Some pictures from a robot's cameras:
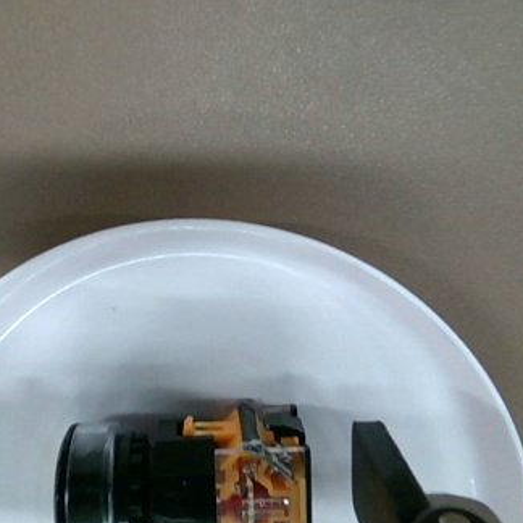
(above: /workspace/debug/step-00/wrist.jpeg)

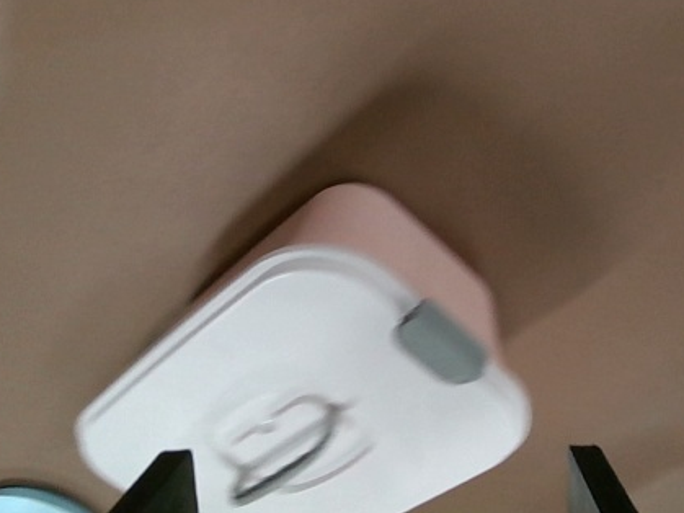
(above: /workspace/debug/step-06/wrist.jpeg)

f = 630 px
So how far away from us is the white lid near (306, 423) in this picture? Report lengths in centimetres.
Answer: About 46.0 centimeters
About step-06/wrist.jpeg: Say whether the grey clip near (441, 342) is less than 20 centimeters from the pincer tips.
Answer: No
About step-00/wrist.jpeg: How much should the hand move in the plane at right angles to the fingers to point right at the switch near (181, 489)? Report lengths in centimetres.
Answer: Right: 0.4 centimeters / down: 1.5 centimeters
